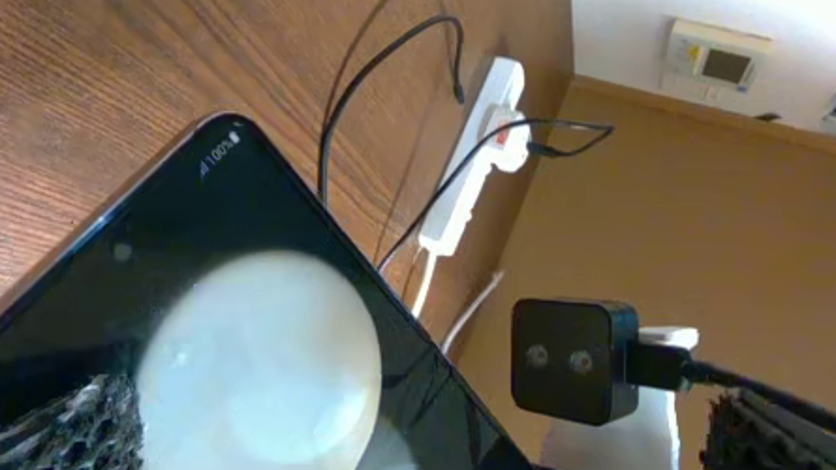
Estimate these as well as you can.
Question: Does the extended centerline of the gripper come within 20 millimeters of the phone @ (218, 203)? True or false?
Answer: False.

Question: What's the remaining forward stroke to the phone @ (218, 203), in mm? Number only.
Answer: 29

